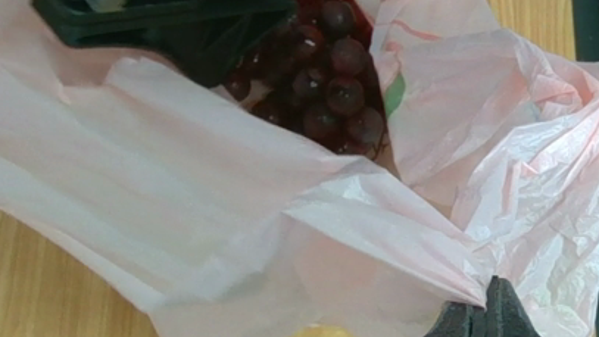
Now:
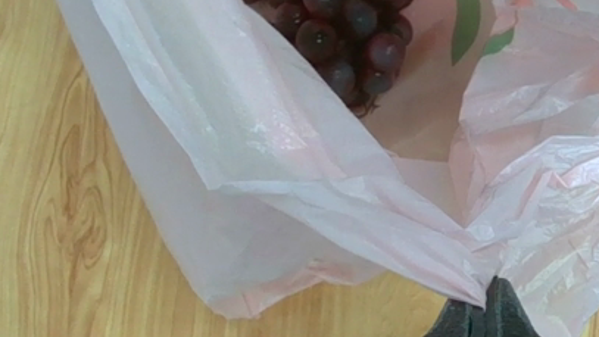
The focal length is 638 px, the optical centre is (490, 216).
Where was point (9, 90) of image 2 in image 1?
out of view
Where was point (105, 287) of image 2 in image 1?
out of view
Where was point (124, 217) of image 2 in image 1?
out of view
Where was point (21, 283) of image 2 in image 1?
out of view
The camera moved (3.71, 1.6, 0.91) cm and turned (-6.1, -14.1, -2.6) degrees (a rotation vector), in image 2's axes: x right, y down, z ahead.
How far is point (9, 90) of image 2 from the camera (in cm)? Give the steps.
Same point in image 1: out of view, so can't triangulate
Depth by eye ≈ 36.2 cm
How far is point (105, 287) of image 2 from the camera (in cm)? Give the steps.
Same point in image 1: out of view, so can't triangulate
Depth by eye ≈ 35.3 cm
